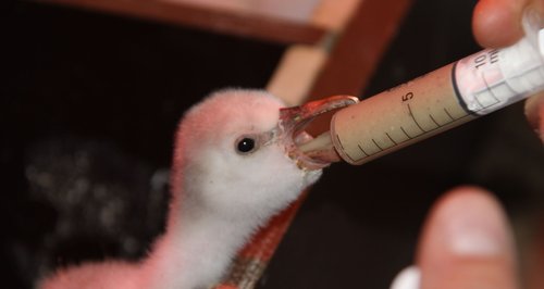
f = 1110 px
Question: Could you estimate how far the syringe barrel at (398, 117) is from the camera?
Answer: Looks like 36.9 centimetres.

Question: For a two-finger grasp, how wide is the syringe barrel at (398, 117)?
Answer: My estimate is 2.0 centimetres.

